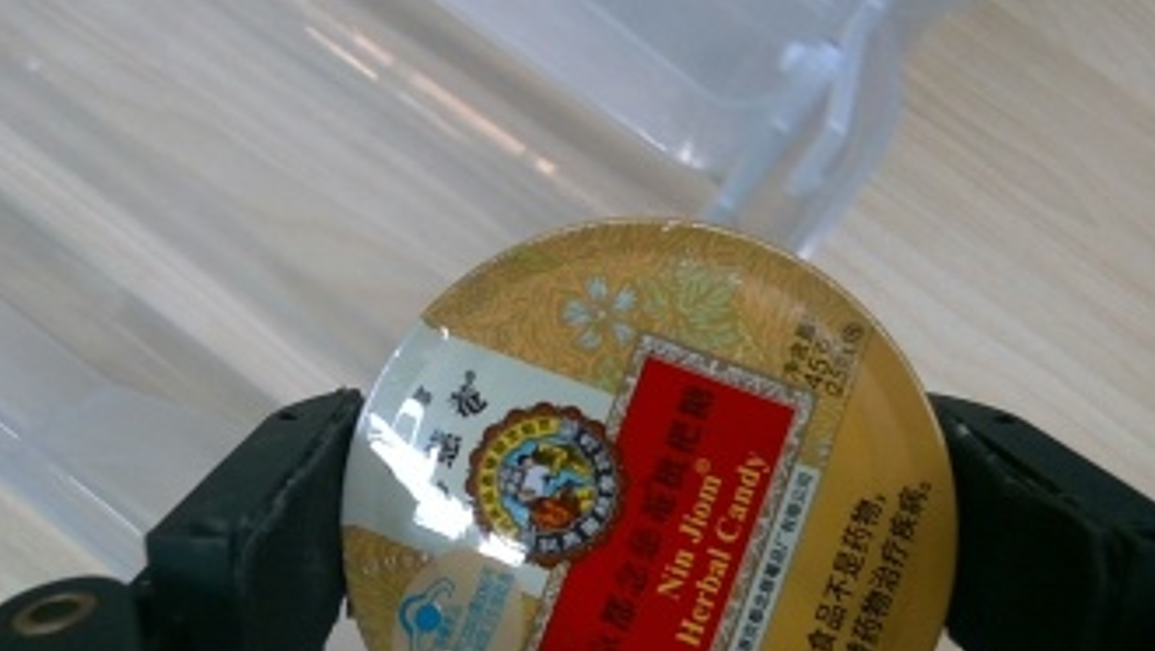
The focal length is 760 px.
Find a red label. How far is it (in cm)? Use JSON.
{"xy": [705, 432], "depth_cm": 8.2}
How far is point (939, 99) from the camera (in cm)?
27.3
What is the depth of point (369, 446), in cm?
8.5
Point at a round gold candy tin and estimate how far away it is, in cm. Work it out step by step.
Position in the image: (652, 488)
Opposite edges: (344, 514), (953, 514)
Apparent size = 953 - 344 = 609 px
Actual size ≈ 6.7 cm
Depth = focal length * actual size / apparent size = 760 * 6.7 / 609 = 8.4 cm
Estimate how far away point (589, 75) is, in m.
0.268
